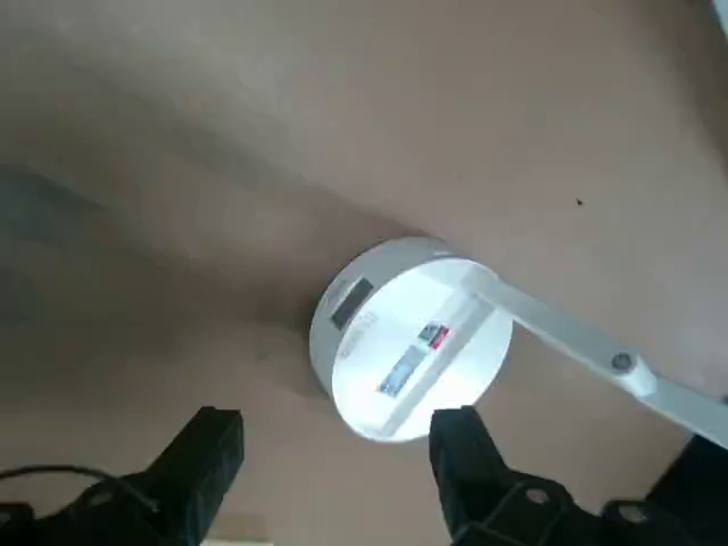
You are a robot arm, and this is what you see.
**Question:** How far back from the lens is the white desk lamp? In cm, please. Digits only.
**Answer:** 23.3

